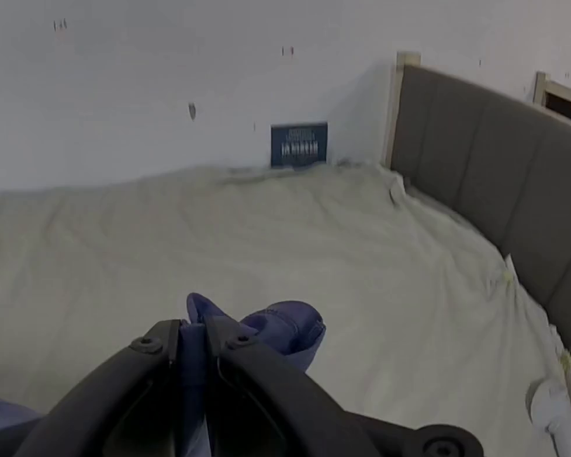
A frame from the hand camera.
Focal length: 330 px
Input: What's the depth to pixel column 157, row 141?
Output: 0.854 meters
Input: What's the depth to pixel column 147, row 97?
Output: 0.780 meters
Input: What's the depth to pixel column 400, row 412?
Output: 0.369 meters
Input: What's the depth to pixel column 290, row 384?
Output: 0.075 meters
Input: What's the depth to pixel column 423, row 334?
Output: 0.463 meters
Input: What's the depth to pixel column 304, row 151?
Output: 0.995 meters
